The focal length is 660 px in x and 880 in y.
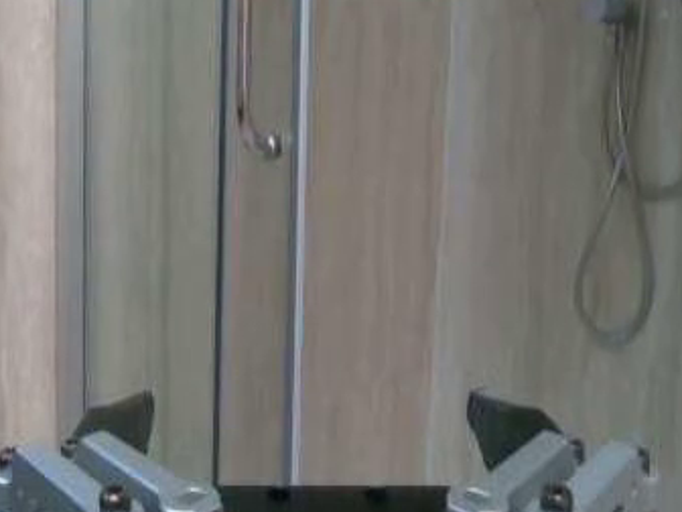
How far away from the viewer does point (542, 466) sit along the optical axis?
155mm

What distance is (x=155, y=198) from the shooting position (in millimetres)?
990

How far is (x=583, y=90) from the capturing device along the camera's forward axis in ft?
4.043

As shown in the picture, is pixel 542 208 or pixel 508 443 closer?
pixel 508 443

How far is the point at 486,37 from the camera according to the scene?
4.535ft

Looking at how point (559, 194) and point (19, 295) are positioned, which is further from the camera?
point (559, 194)

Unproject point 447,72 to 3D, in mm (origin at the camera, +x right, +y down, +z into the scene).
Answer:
(232, -305, 1450)

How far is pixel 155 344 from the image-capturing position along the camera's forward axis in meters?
1.022

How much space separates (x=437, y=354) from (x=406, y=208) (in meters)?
0.279

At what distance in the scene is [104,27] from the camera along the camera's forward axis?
2.904 feet

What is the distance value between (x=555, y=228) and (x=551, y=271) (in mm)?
62

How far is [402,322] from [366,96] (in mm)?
389

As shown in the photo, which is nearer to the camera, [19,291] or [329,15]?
[19,291]

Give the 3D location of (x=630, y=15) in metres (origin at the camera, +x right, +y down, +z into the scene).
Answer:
(0.492, -0.311, 1.148)

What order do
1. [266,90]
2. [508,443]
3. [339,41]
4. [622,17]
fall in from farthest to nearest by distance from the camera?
[339,41], [622,17], [266,90], [508,443]

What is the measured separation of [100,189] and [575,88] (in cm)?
86.0

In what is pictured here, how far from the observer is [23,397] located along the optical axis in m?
0.907

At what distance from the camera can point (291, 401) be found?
65.5 centimetres

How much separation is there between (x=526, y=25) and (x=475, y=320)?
46.8cm

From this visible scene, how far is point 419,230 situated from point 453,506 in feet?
4.353

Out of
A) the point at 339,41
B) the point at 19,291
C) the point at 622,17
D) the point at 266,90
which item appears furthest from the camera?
the point at 339,41

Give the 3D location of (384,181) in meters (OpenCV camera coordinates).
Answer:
(0.088, -0.118, 1.363)

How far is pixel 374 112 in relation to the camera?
1.315 m
